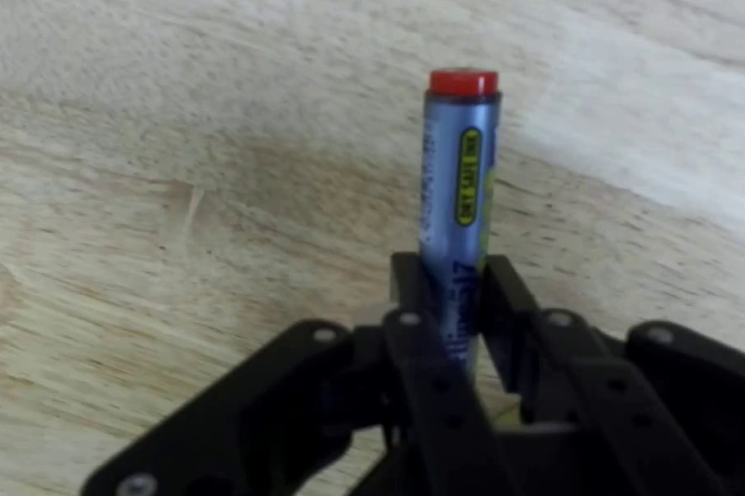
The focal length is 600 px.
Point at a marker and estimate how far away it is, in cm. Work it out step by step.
Location: (460, 107)
Edge pixels: (420, 216), (488, 222)
Apparent size = √((488 - 420)² + (222 - 216)²) = 68 px
True size ≈ 1.7 cm
Depth = focal length × true size / apparent size = 600 × 1.7 / 68 = 15.0 cm
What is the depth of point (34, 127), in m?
0.214
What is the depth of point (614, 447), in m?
0.084
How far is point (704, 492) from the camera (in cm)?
7.3
